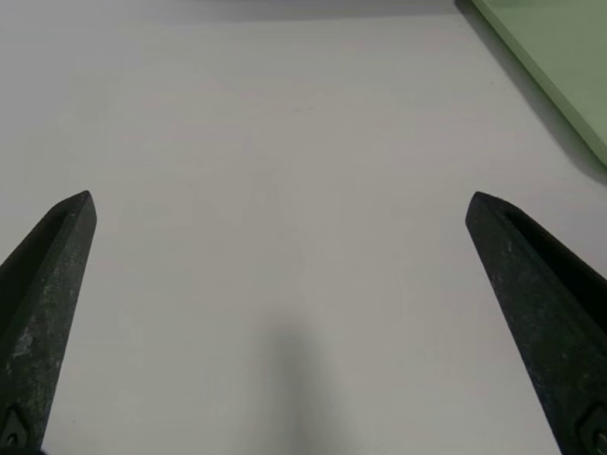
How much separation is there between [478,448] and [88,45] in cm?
35.6

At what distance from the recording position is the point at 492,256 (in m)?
0.115

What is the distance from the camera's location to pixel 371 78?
0.339 metres

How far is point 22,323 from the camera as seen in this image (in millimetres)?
74

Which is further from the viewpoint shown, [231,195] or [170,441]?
[231,195]

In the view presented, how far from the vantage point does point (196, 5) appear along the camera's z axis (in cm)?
41.0

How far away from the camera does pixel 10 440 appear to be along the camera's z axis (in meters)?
0.068

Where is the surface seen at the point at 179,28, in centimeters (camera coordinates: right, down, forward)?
(-9.7, -15.6, 37.9)

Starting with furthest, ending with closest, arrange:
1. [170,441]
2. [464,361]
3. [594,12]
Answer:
[594,12], [464,361], [170,441]

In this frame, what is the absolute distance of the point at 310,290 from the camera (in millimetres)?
219

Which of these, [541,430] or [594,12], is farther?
[594,12]

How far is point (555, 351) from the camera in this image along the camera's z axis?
93 millimetres

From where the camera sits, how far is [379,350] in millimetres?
202

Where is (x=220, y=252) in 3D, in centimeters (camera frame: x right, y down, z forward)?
(-3.9, 1.2, 23.1)

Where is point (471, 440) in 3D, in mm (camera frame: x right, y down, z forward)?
(57, 74, 182)

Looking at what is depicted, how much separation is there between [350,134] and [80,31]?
9.47 inches

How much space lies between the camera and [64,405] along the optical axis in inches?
6.94

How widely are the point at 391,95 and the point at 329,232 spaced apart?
12.7cm

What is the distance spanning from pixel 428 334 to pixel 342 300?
3.6cm

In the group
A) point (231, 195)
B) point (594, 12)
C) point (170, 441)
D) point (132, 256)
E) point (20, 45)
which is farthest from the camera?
point (594, 12)

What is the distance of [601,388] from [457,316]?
13.6cm

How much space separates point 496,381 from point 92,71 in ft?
1.012

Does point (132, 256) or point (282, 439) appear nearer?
point (282, 439)
